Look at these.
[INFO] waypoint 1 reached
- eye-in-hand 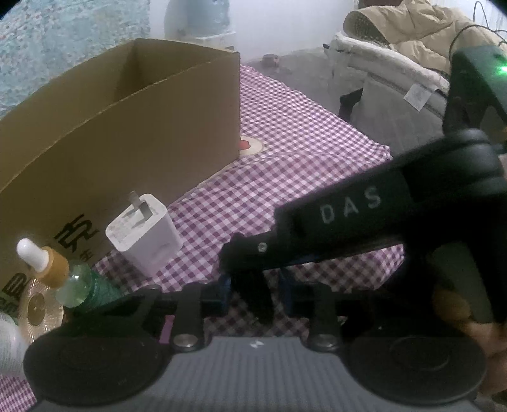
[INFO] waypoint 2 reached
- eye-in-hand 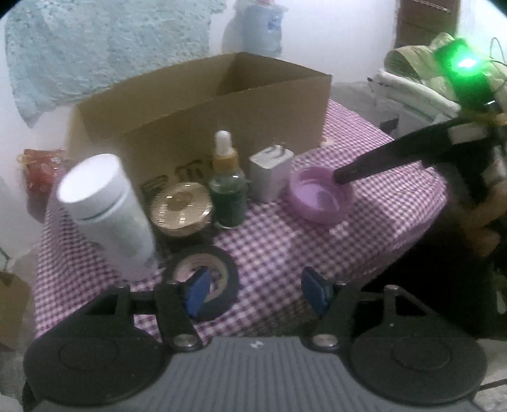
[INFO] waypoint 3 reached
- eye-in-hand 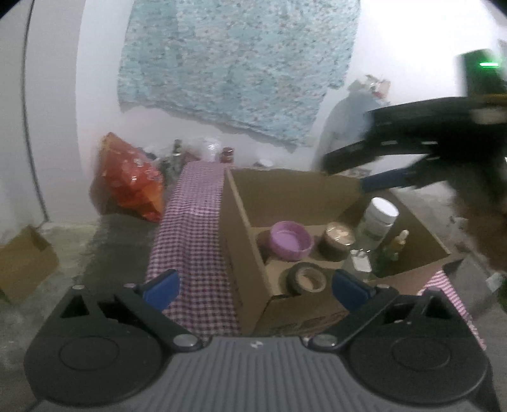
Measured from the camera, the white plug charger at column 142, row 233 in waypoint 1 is 15 cm away.
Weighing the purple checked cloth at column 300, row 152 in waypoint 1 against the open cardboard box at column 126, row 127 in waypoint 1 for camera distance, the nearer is the open cardboard box.
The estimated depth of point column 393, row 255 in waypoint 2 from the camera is 27 cm.
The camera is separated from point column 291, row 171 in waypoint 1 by 26 cm.
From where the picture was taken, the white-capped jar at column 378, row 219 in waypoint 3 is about 37 cm away.
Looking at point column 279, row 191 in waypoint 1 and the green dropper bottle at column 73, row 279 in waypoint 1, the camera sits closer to the green dropper bottle at column 73, row 279 in waypoint 1.
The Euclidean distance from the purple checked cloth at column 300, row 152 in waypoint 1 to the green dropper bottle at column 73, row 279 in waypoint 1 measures 26 cm.
